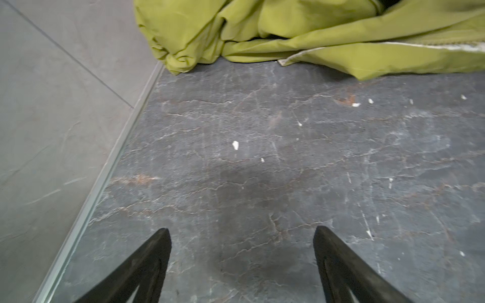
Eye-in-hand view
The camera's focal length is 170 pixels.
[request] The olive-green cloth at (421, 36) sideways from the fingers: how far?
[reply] 141 mm to the right
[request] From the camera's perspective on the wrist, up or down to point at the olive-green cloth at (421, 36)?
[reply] up
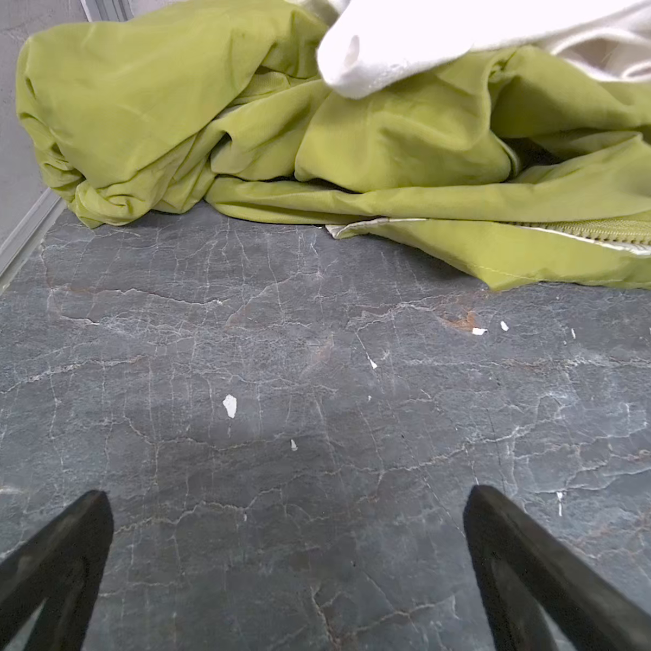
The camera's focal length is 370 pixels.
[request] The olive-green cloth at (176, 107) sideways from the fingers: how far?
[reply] 48 mm to the left
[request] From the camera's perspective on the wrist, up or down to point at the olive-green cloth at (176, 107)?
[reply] up
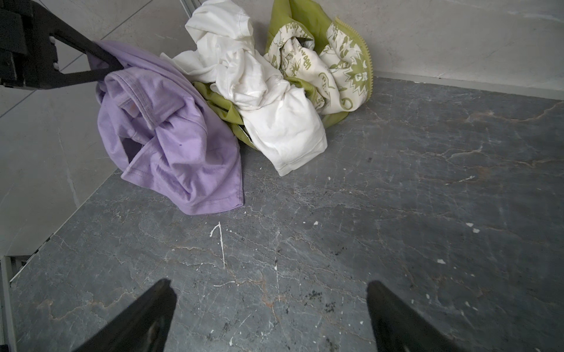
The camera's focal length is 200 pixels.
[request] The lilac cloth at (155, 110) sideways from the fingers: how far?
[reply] 136 mm to the left
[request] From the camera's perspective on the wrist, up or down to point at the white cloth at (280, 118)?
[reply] up
